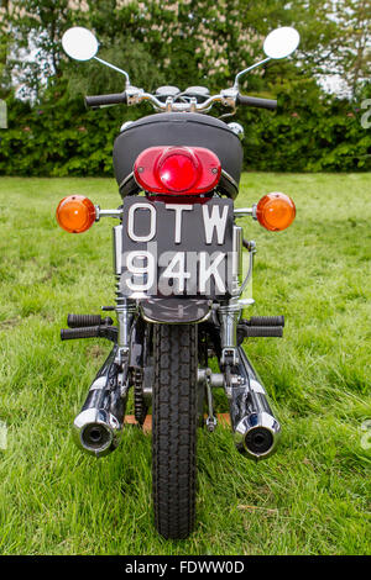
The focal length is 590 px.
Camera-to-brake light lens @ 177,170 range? 1.27m
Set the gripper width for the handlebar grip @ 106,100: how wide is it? 0.03m
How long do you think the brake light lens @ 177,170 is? 0.19m
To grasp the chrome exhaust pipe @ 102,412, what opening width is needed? 0.10m
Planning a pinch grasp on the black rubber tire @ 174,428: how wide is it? 0.09m
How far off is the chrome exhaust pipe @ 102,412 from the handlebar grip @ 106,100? 0.96m
